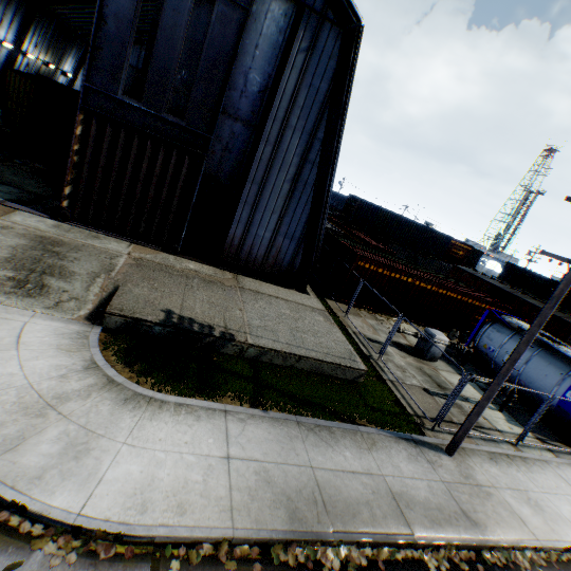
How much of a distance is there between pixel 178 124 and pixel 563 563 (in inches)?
675

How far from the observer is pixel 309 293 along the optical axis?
664 inches

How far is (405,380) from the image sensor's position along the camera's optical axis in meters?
13.1

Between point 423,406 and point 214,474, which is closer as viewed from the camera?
point 214,474

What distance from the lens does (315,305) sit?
15.7m

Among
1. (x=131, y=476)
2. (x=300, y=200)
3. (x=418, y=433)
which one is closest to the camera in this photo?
(x=131, y=476)

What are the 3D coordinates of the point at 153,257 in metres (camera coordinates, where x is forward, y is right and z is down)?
(13.52, -5.23, -1.11)

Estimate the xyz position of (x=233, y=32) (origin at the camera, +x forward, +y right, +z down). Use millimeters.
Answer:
(12170, -1866, -9070)

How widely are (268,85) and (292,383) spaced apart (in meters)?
11.2

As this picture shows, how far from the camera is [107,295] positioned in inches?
393

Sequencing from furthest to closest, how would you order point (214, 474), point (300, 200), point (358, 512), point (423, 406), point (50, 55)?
point (50, 55)
point (300, 200)
point (423, 406)
point (358, 512)
point (214, 474)

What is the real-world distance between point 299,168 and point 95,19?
8.53 metres

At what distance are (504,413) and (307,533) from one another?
11.7 metres

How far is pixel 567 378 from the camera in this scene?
561 inches

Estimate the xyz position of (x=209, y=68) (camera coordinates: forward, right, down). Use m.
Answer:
(12.44, -2.76, -7.95)

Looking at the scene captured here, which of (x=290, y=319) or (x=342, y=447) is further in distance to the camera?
(x=290, y=319)

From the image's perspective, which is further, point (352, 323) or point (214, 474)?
point (352, 323)

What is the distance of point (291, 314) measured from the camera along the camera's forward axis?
13495 millimetres

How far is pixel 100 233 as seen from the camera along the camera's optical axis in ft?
44.8

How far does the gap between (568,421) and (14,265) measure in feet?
67.8

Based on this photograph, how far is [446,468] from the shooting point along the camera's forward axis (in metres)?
8.98

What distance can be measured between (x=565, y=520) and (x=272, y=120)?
1588cm

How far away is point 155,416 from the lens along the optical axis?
696 centimetres
